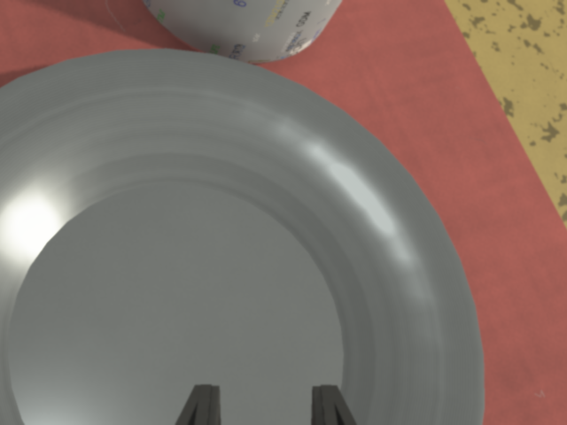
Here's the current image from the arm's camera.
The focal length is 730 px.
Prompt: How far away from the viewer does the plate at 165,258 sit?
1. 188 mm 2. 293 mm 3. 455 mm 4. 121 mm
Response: 1

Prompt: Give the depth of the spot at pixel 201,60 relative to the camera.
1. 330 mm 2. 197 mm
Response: 2

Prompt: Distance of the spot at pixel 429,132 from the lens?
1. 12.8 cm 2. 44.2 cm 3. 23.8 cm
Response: 3

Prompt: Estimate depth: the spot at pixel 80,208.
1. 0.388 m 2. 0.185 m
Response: 2

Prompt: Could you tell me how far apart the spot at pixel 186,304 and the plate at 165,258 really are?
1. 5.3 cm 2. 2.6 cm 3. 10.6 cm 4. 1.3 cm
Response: 4

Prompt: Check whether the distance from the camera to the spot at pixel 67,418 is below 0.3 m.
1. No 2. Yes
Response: 2

